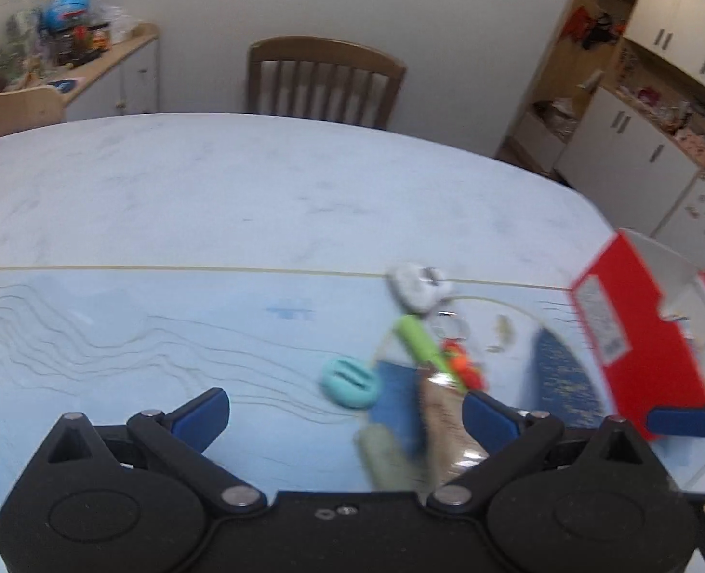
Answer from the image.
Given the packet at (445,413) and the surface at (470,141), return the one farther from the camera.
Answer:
surface at (470,141)
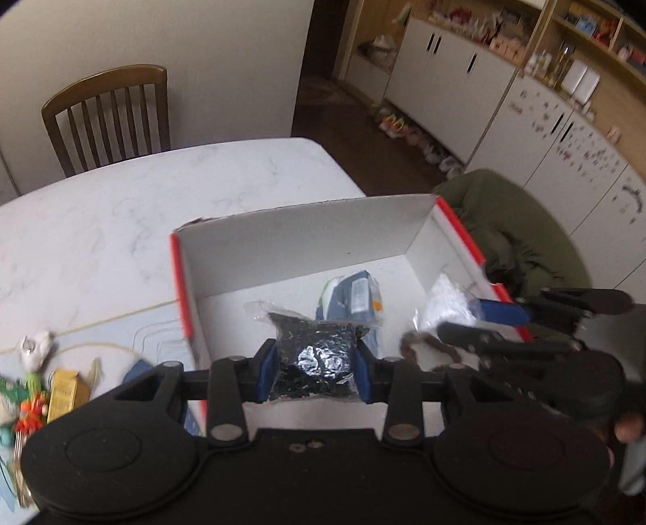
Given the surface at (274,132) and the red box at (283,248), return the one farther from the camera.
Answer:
surface at (274,132)
